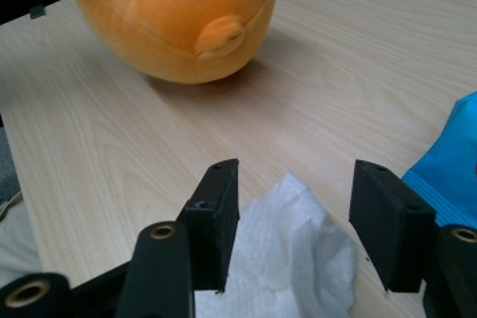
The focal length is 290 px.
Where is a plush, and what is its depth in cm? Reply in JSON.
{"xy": [187, 40], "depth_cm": 18.3}
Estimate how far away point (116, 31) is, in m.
0.19
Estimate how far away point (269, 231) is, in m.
0.14
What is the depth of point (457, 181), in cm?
12.5
